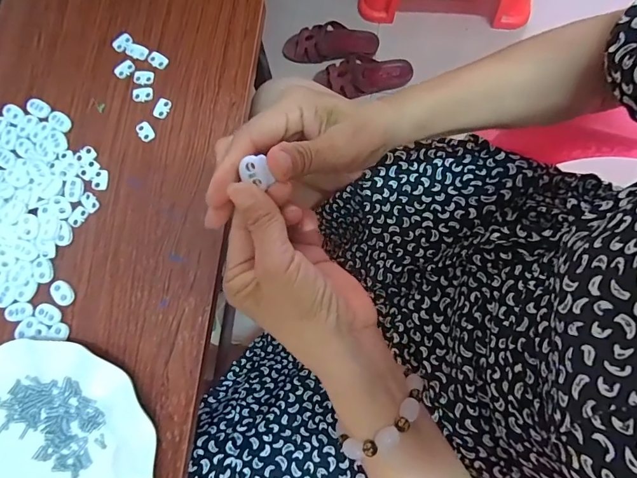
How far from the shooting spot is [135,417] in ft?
1.016

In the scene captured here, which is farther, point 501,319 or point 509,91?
point 501,319

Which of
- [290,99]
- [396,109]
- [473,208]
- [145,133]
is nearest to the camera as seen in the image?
[290,99]

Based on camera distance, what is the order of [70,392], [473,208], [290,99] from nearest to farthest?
[290,99]
[70,392]
[473,208]

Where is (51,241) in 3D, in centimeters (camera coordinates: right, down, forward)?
(-23.3, 0.2, 34.6)

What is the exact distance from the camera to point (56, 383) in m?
0.320

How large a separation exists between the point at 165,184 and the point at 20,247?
132mm

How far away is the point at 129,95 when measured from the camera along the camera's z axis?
1.225ft

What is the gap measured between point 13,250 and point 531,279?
0.443 m

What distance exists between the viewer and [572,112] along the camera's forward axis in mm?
336

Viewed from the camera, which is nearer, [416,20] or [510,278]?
[510,278]

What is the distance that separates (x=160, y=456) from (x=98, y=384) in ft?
0.247

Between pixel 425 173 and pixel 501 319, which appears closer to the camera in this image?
pixel 501 319

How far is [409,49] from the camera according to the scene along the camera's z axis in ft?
3.232

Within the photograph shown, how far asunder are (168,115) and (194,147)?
0.040 m

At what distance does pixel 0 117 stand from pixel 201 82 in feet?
0.622

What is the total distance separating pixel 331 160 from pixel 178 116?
0.630ft

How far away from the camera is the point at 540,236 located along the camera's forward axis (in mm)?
343

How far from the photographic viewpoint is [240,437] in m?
0.418

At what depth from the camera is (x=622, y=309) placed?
0.209 metres

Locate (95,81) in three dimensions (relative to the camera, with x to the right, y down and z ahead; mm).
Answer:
(-213, -151, 379)

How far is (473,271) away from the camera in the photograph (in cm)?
40.5

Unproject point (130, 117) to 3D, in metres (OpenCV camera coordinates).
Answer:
(-0.175, -0.113, 0.370)
